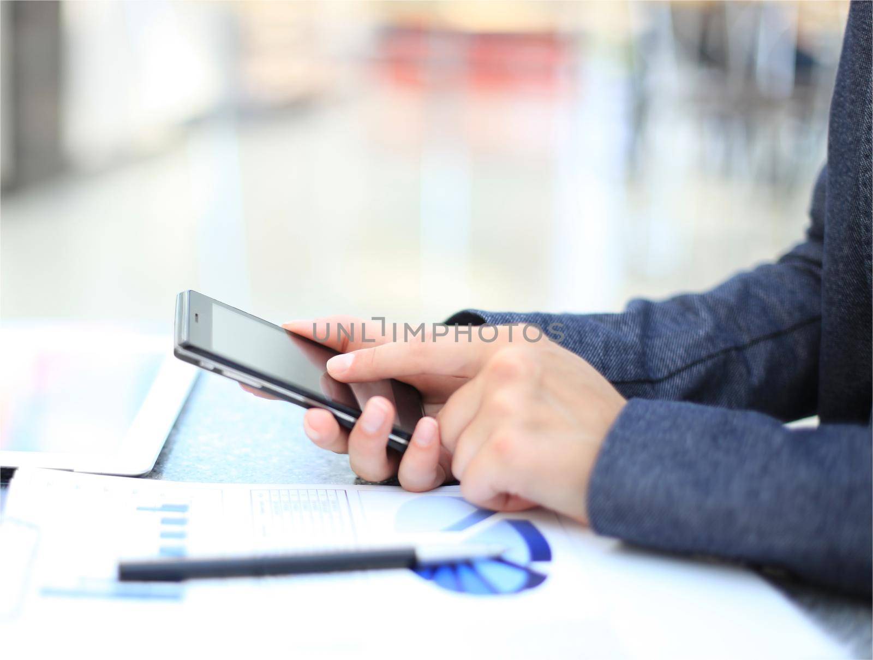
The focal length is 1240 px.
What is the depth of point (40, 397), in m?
0.633
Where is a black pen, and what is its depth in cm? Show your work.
Position in the image: (301, 562)
Edges: (118, 572), (506, 549)
Apparent size = √((506 - 118)² + (572 - 549)²) = 389 px
Real size ≈ 15.0 cm
Distance = focal length · real size / apparent size = 1240 · 15.0 / 389 = 47.8 cm
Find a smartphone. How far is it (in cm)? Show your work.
Position in the image: (282, 364)
Edges: (175, 317), (417, 422)
Apparent size = √((417 - 175)² + (422 - 317)²) = 264 px
Real size ≈ 11.8 cm
Distance = focal length · real size / apparent size = 1240 · 11.8 / 264 = 55.4 cm
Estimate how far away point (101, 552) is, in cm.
48.6
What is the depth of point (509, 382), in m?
0.543
